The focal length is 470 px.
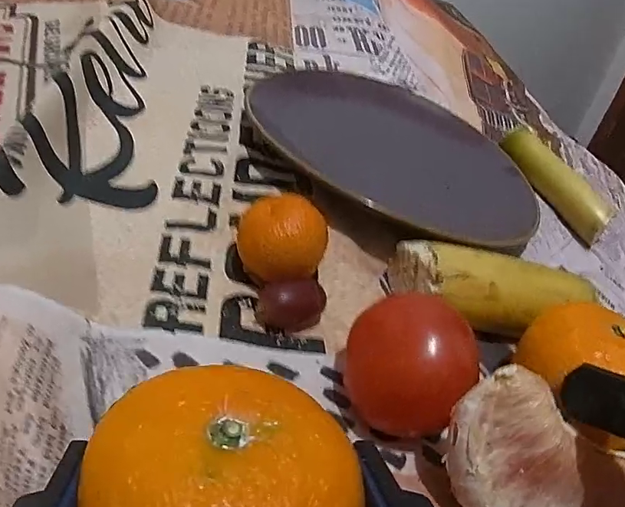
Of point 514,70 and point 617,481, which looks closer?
point 617,481

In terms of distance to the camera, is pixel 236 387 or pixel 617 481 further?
pixel 617 481

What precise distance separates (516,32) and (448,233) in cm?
177.6

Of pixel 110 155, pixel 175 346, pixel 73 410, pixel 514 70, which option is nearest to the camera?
pixel 73 410

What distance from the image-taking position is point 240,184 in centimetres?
23.6

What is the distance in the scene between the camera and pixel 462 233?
22.2 cm

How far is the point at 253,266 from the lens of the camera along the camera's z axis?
18.7 cm

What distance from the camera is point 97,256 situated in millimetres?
182

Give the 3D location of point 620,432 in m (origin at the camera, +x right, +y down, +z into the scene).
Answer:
(0.098, 0.048, 0.115)

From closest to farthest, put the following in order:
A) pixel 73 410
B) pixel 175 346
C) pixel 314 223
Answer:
pixel 73 410
pixel 175 346
pixel 314 223

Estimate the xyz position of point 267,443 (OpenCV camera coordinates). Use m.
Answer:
(-0.008, 0.036, 0.083)

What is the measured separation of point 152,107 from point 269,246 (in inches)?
6.02

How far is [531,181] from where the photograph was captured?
34.2 cm

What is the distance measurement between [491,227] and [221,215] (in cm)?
15.1

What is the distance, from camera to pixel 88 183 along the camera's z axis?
209mm

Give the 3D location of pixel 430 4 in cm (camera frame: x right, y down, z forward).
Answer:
(17.7, -34.9, 58.3)

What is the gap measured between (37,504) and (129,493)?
0.067ft

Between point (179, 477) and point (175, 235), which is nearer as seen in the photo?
point (179, 477)

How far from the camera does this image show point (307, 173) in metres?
0.220

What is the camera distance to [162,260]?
0.627ft

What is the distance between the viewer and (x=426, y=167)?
30.2 cm

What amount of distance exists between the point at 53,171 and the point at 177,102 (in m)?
0.108

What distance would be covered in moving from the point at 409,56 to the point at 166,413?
458mm
